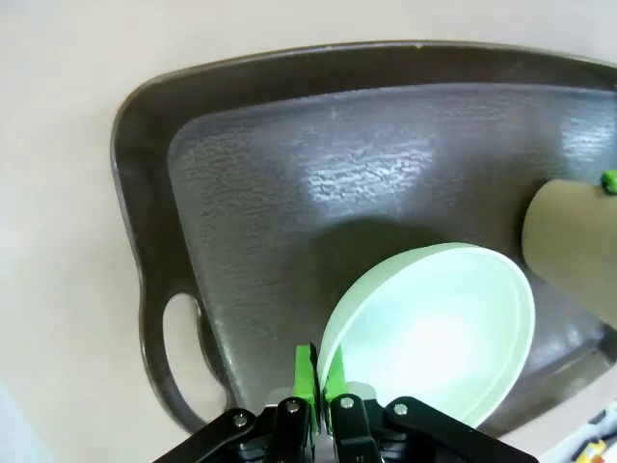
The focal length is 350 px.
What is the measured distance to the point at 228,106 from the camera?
151 millimetres

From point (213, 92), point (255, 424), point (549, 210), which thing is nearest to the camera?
point (255, 424)

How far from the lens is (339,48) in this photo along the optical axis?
15.3cm

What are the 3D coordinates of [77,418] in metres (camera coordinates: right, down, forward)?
(-0.153, 0.121, 0.179)

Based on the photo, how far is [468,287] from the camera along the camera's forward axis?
0.561ft

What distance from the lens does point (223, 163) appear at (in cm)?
16.0

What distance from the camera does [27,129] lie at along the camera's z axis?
12.9 cm

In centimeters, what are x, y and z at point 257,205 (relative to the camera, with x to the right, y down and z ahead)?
(-2.3, -1.6, 17.0)

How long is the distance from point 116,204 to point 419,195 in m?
0.16

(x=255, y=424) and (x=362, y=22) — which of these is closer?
(x=255, y=424)

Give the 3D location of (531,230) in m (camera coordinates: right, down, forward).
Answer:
(0.149, -0.006, 0.196)

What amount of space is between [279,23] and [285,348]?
0.571 ft

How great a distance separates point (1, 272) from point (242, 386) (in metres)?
0.16

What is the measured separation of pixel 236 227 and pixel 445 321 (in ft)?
0.41

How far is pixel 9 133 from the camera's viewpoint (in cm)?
12.6

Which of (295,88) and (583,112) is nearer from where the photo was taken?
(295,88)

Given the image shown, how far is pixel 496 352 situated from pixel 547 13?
0.813 ft

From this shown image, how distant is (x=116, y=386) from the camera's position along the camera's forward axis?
0.588 ft

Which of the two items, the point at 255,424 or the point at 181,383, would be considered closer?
the point at 255,424

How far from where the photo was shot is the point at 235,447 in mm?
92

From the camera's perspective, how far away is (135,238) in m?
0.16

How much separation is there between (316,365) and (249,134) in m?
0.11

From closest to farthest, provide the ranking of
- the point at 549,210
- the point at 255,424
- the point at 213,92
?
the point at 255,424 < the point at 213,92 < the point at 549,210
